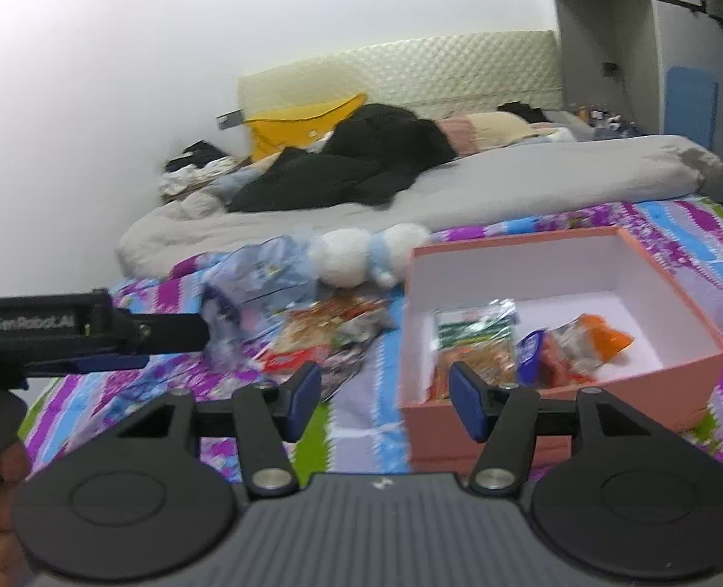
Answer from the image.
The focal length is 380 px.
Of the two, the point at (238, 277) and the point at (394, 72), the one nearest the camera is the point at (238, 277).
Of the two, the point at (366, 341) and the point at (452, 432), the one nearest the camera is the point at (452, 432).
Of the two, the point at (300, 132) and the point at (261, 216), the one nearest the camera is the point at (261, 216).
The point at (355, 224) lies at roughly 851 mm from the camera.
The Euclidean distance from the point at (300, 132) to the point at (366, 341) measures 1578 mm.
